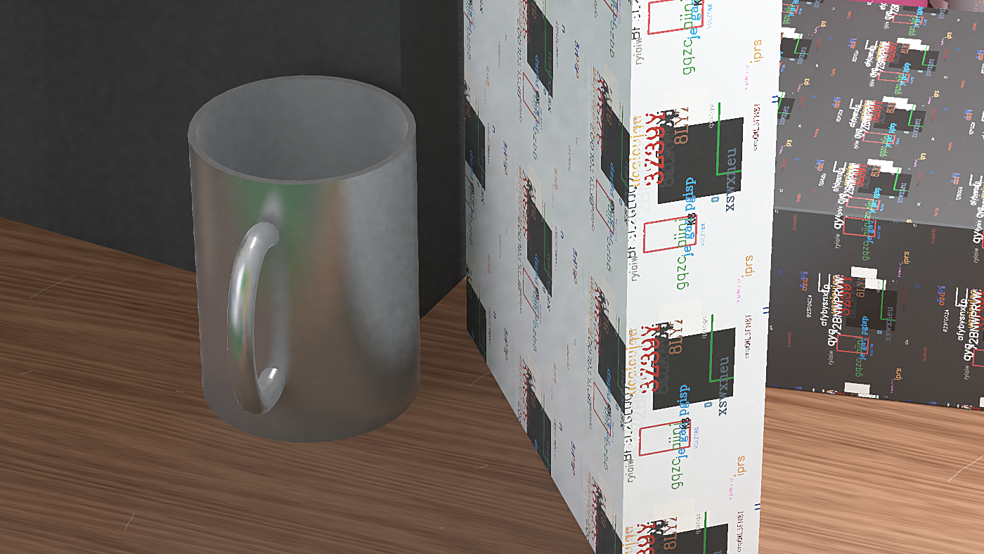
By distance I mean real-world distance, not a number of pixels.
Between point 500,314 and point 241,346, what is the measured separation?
121 mm

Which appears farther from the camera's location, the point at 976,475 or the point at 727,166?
the point at 976,475

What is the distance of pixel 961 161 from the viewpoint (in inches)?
52.33

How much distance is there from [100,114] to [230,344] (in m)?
0.190

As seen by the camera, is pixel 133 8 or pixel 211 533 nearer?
pixel 211 533

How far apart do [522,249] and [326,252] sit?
0.240ft

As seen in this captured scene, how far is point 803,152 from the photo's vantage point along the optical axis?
4.382 feet

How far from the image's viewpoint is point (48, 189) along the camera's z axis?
56.58 inches

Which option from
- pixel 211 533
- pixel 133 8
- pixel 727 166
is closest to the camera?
pixel 727 166

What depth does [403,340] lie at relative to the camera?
1.312 m

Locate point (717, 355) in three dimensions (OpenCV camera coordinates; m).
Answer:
(0.078, 0.027, 1.181)

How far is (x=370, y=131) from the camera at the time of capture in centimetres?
132.5

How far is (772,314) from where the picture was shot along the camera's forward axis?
1.324 meters

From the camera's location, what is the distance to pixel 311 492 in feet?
4.206

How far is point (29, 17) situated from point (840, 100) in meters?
0.330

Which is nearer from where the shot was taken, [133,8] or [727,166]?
[727,166]

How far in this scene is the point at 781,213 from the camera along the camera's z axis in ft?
4.266

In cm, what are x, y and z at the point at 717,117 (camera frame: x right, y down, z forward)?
(7.5, -5.3, 113.2)

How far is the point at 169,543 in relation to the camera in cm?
125.4

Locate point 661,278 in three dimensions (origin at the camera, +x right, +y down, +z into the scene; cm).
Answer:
(5.7, 0.0, 115.8)

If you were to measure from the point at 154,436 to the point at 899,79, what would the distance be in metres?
0.334

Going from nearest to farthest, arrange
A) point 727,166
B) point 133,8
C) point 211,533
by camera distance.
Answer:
point 727,166 → point 211,533 → point 133,8

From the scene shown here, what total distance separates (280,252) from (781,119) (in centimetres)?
22.0
